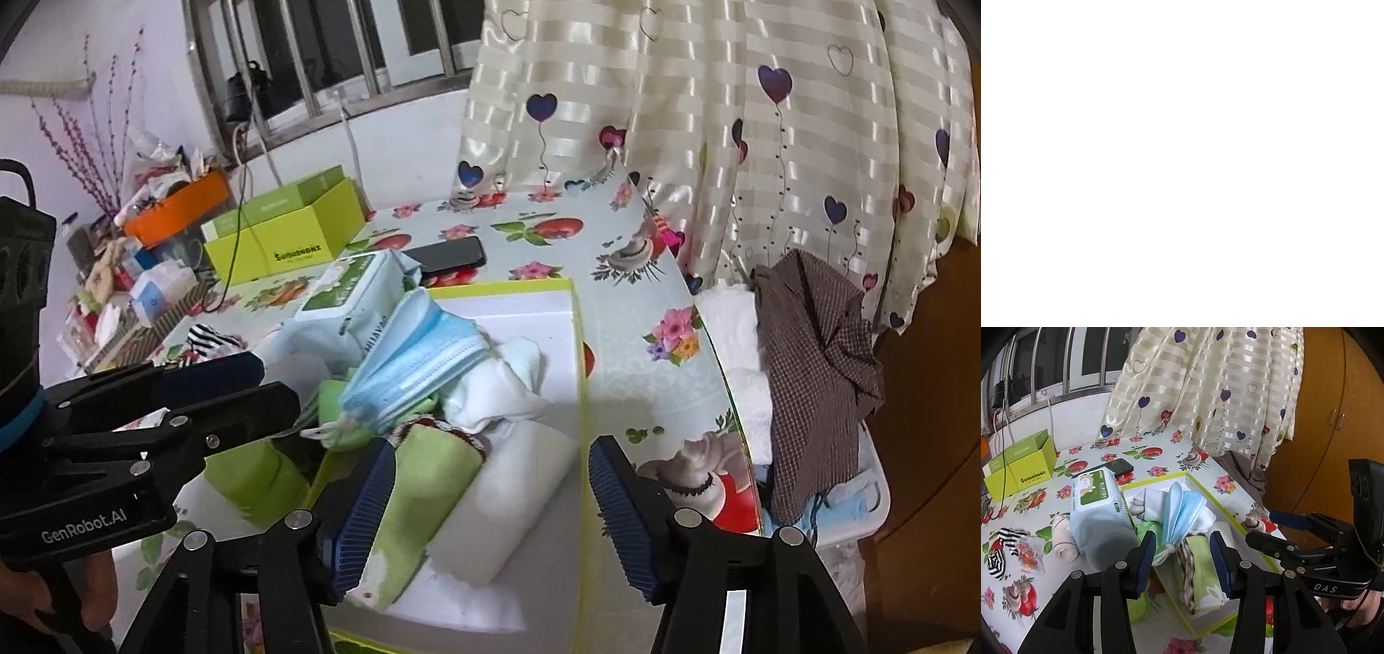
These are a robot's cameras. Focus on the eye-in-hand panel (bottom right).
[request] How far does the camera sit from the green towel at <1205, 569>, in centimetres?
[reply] 18.0 cm.
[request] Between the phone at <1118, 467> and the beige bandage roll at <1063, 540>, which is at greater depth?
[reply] The phone.
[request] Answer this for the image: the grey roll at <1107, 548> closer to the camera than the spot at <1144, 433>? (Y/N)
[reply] Y.
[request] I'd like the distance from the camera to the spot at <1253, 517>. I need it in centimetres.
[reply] 30.2 cm.
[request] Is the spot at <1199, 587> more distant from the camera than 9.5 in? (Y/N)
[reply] N.
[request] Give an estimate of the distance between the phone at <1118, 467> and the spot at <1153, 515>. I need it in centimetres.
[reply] 21.7 cm.
